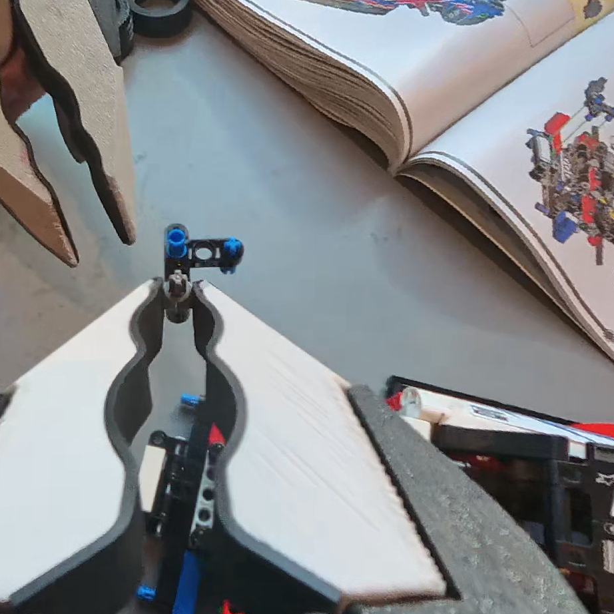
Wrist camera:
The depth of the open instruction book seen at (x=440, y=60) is 31 centimetres.
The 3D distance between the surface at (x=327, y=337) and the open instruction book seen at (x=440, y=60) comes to 16 centimetres.
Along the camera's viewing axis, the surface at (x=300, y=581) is 6 centimetres out.
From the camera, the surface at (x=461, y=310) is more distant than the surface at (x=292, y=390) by 19 centimetres.
